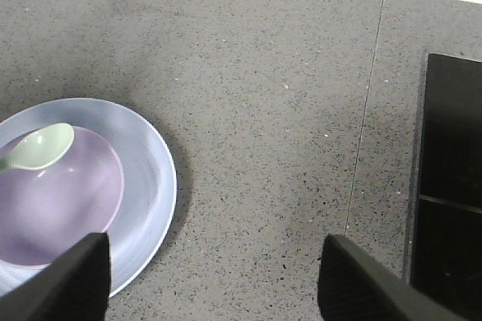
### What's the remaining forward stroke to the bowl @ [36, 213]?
About 25.2 centimeters

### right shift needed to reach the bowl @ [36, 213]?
No

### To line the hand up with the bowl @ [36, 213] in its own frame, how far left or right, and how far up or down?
Left 17.4 centimeters and down 12.0 centimeters

